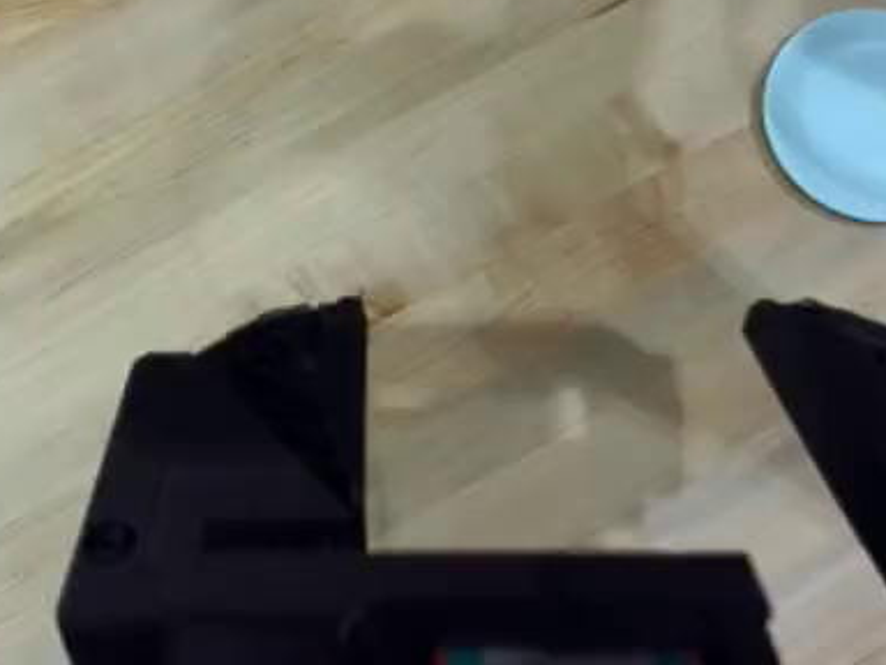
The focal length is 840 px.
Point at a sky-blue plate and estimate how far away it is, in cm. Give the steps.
Pixel: (873, 86)
Edges: (875, 10), (875, 220)
Apparent size = 220 - 10 = 210 px
Actual size: about 11.3 cm
Depth = focal length * actual size / apparent size = 840 * 11.3 / 210 = 45.2 cm
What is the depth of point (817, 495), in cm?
40.7
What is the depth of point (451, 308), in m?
0.426
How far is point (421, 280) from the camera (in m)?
0.429
